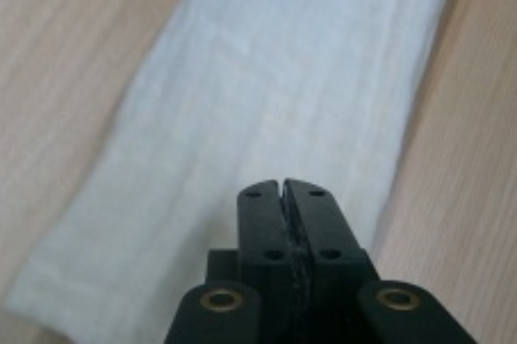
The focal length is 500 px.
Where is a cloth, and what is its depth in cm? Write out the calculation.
Position in the image: (272, 92)
Edge pixels: (137, 76), (377, 217)
Size in pixels = √((377 - 137)² + (217 - 76)²) = 278 px
Real size ≈ 7.8 cm
Depth = focal length · real size / size in pixels = 500 · 7.8 / 278 = 14.0 cm
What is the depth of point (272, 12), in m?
0.153
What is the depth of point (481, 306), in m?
0.136
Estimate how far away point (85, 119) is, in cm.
13.1
